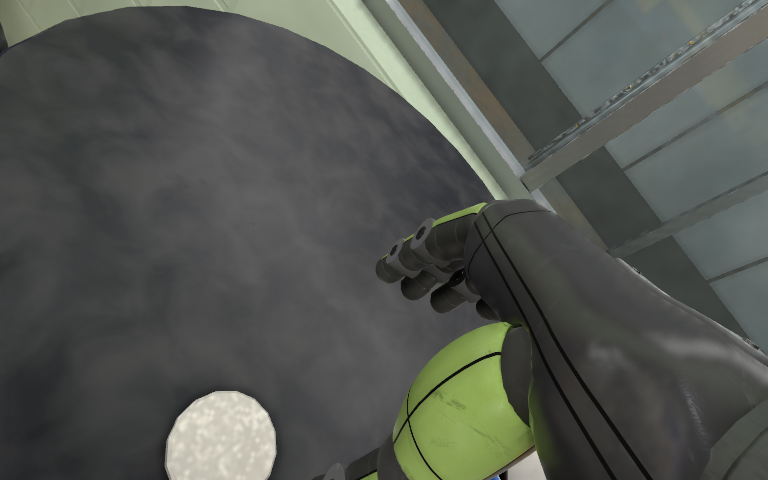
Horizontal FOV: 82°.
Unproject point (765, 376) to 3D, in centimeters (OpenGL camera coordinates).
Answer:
(6.0, -2.1, -6.9)

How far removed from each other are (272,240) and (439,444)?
12.23 inches

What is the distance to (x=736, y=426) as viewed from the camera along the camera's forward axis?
0.061m

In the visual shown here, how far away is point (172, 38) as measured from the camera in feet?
1.408

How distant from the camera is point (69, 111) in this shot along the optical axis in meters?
0.326

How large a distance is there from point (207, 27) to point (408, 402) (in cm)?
48.9

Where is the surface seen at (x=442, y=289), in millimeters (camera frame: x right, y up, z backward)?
(30, -25, -223)

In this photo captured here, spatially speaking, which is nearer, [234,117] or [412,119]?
[234,117]

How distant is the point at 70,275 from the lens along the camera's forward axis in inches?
10.80

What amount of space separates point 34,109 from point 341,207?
0.261m

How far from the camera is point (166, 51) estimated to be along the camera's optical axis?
416 millimetres

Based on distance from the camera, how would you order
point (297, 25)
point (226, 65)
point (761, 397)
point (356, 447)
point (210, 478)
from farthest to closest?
point (297, 25)
point (226, 65)
point (356, 447)
point (210, 478)
point (761, 397)

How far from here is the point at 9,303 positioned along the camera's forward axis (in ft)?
0.815

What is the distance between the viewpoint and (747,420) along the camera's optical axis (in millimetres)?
61

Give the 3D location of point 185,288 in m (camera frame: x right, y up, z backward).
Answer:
(-0.143, -0.035, -0.316)

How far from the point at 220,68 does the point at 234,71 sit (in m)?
0.015

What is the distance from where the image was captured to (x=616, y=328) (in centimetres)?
7.8

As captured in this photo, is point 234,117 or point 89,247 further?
point 234,117

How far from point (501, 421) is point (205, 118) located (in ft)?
1.301

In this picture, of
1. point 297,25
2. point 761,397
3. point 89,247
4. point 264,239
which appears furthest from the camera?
point 297,25

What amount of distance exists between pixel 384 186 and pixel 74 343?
1.156 feet

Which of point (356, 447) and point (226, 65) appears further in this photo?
point (226, 65)

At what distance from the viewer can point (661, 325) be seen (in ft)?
0.251
